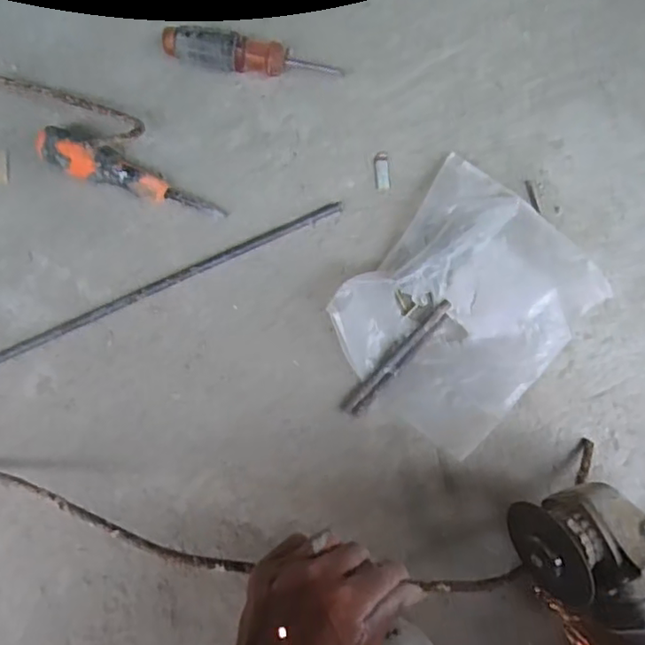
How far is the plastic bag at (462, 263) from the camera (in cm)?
47.6
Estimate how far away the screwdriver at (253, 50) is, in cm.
52.6
